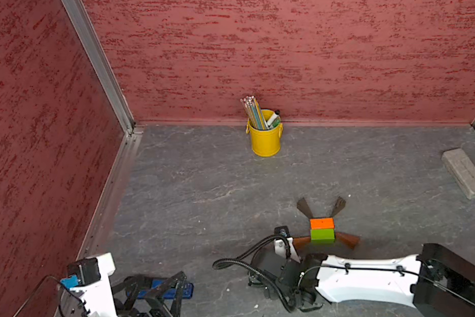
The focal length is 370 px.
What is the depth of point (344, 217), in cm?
101.6
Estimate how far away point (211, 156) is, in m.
1.152
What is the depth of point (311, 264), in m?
0.642
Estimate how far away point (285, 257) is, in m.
0.782
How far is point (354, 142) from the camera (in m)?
1.195
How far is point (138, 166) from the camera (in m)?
1.120
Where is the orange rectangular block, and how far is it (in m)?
(316, 223), 0.970 m
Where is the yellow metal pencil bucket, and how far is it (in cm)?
(265, 143), 111.9 cm
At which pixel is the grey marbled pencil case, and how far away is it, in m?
(461, 168), 1.086 m
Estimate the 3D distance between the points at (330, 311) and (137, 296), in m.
0.449
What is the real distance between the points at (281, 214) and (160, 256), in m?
0.333
